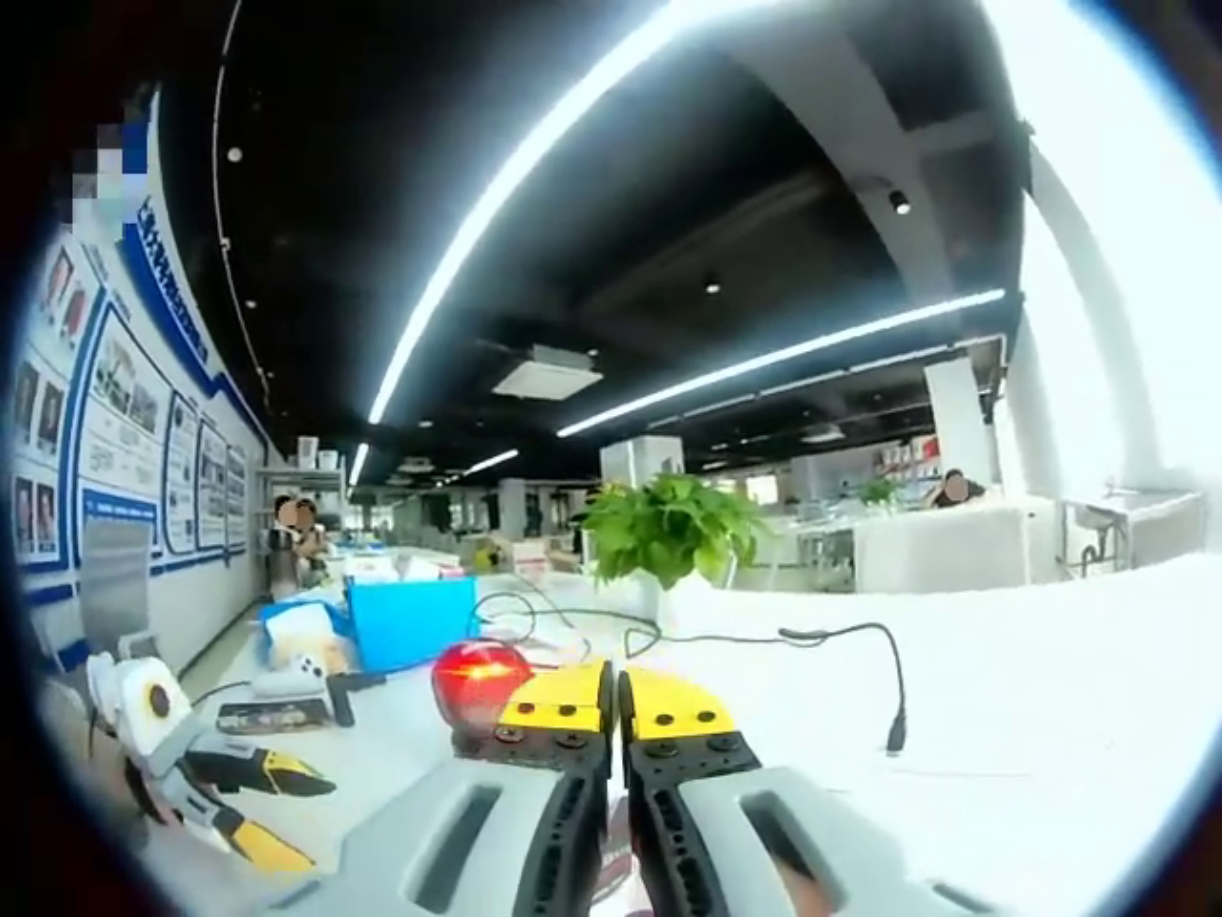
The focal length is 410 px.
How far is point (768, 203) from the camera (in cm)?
207.7
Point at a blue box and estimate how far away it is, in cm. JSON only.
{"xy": [405, 621], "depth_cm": 52.5}
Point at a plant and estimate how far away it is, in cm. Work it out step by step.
Pixel: (673, 526)
Opposite edges: (597, 542), (759, 516)
Apparent span = sqrt((759 - 597)^2 + (542 - 516)^2) = 164 px
Real span ≈ 31.4 cm
Distance from the camera = focal length * real span / apparent span = 410 * 31.4 / 164 = 78.5 cm
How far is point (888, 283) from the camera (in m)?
2.716
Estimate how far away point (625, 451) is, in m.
5.241
